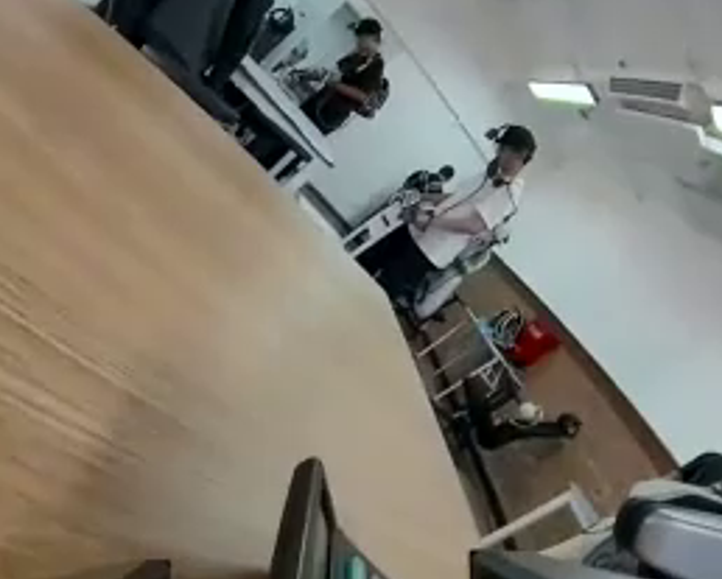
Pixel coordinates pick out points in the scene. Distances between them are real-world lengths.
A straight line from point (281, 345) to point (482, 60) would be 6.05 metres long.
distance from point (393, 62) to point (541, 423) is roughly 4.50 metres
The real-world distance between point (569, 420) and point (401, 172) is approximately 3.90 metres.
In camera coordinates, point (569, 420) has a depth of 3.06 metres.
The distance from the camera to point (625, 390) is 3.19 metres.
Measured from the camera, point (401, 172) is 5.77 metres away.
